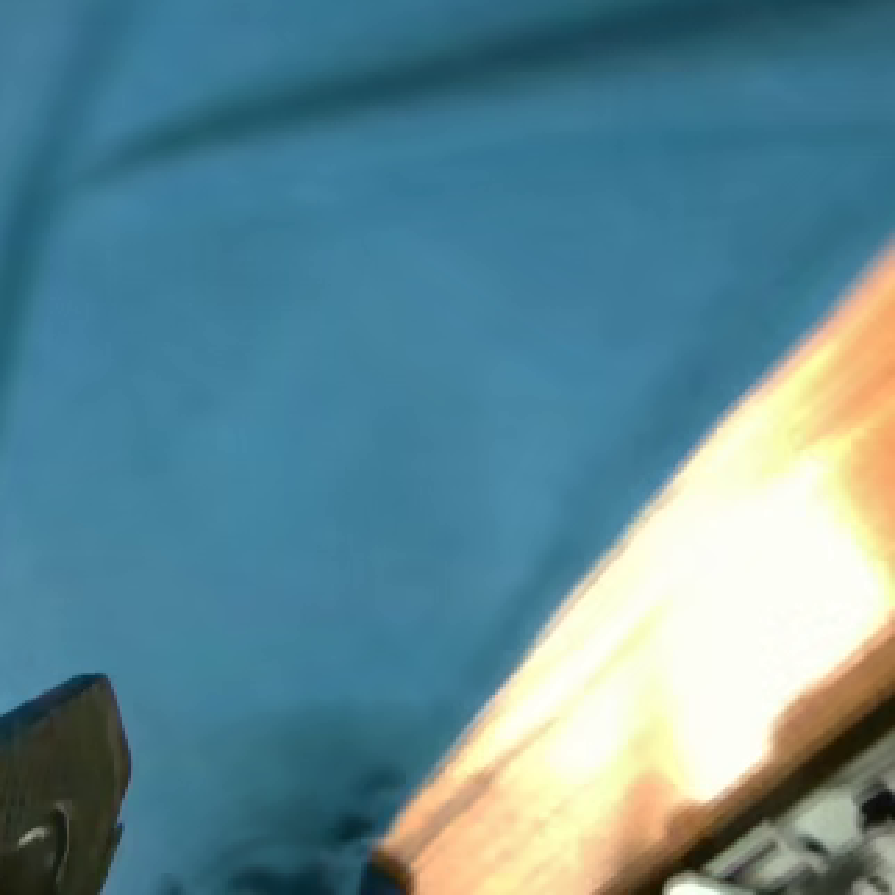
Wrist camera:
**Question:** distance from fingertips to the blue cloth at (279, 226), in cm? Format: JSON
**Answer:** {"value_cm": 23.6}

